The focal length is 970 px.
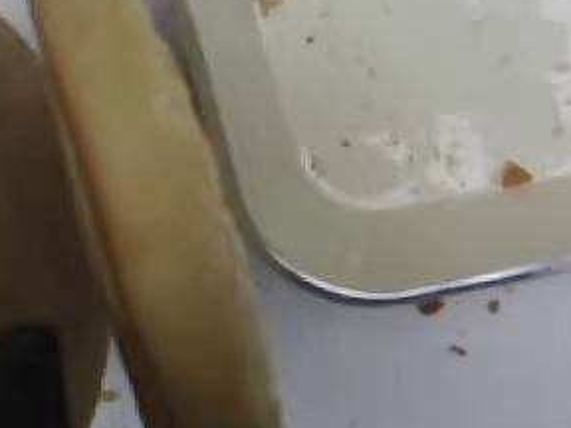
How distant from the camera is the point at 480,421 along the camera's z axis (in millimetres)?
228

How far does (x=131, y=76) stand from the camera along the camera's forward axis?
12.0 cm

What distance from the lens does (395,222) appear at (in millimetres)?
205

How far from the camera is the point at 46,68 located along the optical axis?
0.125 m

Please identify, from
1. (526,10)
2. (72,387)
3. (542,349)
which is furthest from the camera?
(542,349)

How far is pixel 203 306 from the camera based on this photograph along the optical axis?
4.57 inches

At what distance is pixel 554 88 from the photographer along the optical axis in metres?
0.199

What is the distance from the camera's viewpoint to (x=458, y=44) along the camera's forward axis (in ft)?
0.646

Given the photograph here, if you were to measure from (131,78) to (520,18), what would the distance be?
0.338 feet

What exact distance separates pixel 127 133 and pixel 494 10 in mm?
104

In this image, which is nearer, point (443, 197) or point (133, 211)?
point (133, 211)

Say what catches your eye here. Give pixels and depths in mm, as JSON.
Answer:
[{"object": "upright bun halves", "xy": [165, 250], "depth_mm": 115}]

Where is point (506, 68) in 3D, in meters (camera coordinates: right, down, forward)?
(0.046, -0.030, 0.198)

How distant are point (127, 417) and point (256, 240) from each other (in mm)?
67

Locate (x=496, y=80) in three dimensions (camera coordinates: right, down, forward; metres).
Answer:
(0.044, -0.028, 0.199)

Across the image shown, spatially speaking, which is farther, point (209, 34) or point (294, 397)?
point (294, 397)

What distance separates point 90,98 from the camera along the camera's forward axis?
0.389 feet

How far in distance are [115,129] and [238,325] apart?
0.090ft
